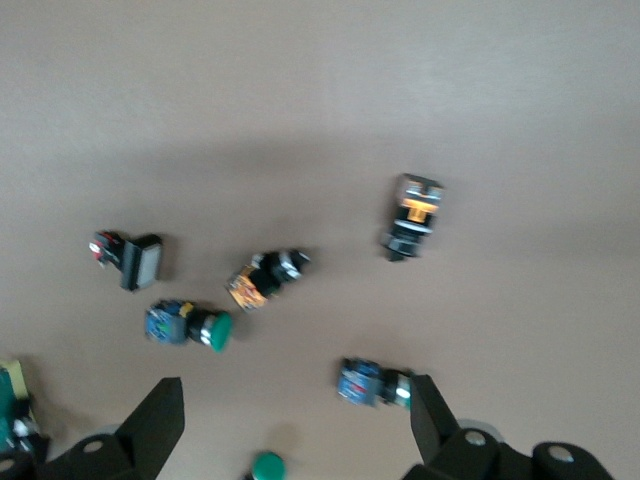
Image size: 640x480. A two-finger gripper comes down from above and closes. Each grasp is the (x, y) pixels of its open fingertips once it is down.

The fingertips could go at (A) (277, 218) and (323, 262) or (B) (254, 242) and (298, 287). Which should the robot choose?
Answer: B

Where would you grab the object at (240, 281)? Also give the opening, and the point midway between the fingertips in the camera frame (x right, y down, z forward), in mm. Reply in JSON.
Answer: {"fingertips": [[250, 246], [290, 292]], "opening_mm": 59, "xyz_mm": [-50, 27, 372]}

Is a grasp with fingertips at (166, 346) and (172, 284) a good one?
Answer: Yes

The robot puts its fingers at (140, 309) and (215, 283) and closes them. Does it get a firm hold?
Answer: No

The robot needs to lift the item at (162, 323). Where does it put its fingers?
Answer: [[193, 295], [193, 344]]

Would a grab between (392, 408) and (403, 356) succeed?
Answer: Yes

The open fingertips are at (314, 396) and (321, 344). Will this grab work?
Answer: No

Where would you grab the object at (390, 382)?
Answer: [[335, 357], [409, 395]]

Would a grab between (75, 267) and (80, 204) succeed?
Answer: No

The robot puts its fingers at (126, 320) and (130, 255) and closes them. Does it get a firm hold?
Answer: No

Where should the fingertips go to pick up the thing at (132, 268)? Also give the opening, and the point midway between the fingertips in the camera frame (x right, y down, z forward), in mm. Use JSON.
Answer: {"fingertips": [[86, 245], [168, 267]], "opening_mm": 85, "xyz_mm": [-192, 15, 379]}

